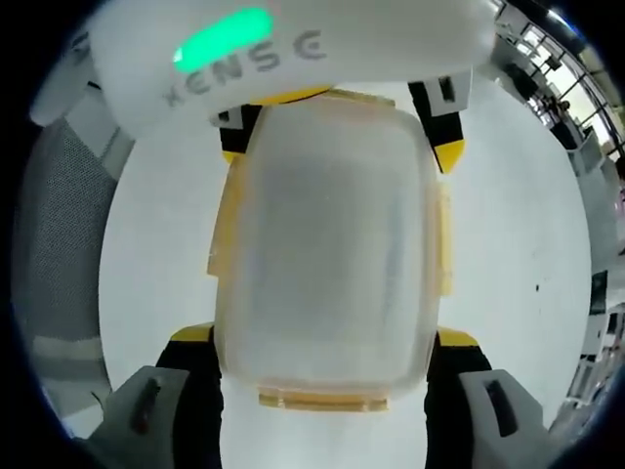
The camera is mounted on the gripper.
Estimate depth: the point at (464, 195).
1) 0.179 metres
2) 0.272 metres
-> 1)
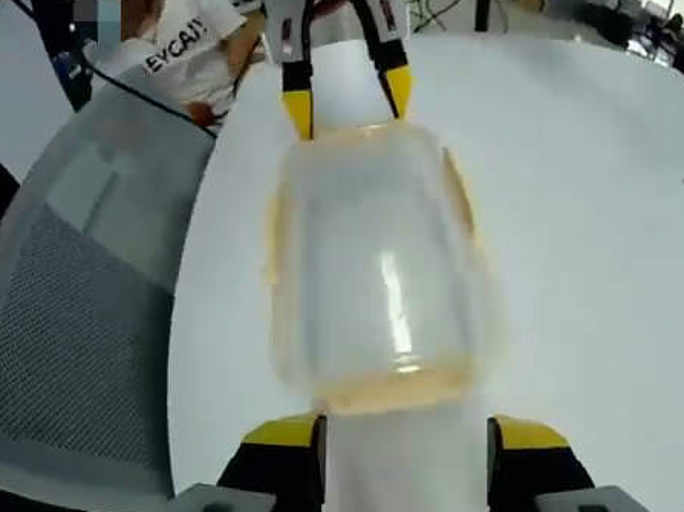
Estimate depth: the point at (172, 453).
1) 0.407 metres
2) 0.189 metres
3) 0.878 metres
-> 2)
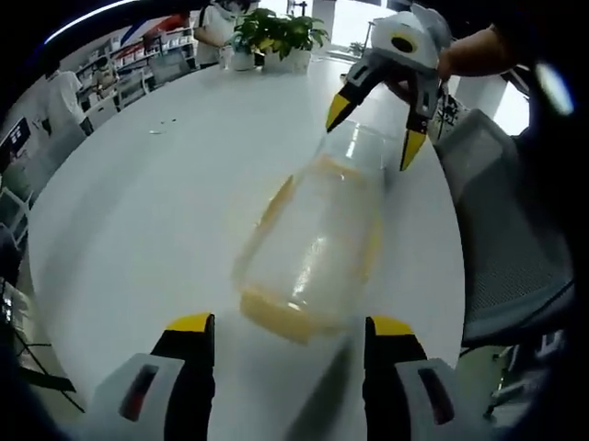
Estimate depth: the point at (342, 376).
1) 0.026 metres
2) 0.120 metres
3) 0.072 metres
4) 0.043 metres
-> 2)
